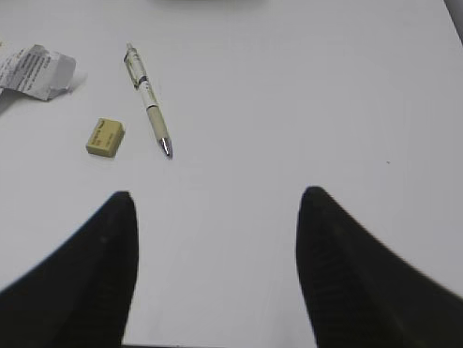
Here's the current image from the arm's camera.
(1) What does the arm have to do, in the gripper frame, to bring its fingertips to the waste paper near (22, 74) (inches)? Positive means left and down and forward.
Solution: [6.8, 2.2, 12.1]
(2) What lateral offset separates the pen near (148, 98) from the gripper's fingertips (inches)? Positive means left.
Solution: 2.4
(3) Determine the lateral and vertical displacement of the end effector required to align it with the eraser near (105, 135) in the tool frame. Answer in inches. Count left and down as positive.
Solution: [3.7, 3.9]
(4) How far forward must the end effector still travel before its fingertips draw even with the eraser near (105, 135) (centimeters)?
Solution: 26.4
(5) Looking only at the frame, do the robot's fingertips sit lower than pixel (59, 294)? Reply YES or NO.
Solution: NO.
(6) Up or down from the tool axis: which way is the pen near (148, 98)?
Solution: down
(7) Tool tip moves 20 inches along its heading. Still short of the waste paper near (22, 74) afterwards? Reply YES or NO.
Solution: NO.
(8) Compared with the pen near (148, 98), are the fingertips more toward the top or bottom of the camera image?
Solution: Bottom.
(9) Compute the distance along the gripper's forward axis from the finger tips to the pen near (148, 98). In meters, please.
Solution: 0.307
